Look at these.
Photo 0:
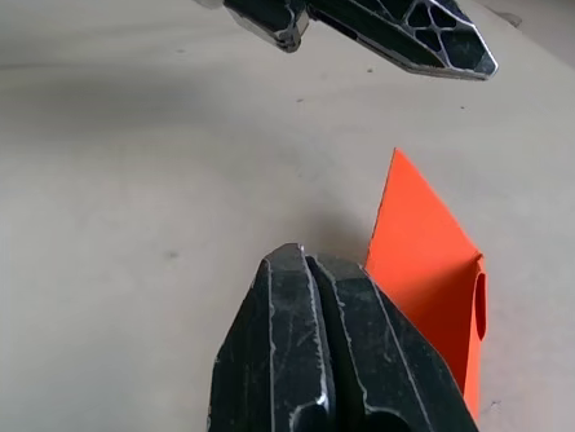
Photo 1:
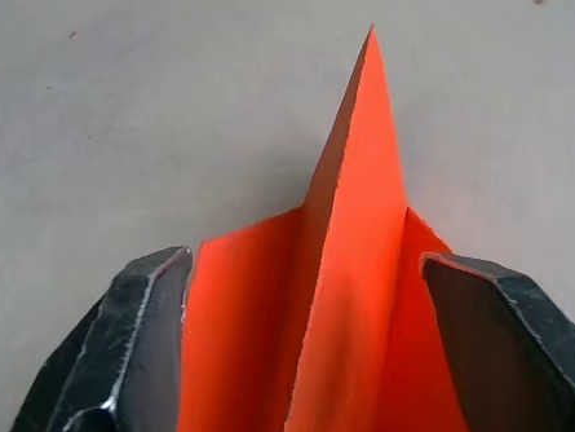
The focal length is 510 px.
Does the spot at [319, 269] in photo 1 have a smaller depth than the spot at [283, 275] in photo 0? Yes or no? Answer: no
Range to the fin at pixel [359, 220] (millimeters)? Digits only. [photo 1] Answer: 119
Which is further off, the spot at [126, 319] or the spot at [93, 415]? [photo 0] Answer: spot at [126, 319]
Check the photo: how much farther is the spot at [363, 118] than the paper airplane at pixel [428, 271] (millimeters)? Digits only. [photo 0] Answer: 102
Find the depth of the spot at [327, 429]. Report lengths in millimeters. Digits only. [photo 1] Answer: 94
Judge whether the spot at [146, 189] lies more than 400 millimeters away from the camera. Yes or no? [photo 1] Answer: no
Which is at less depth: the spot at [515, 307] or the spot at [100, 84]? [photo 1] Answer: spot at [515, 307]
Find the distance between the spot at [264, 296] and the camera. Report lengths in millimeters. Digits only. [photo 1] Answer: 125
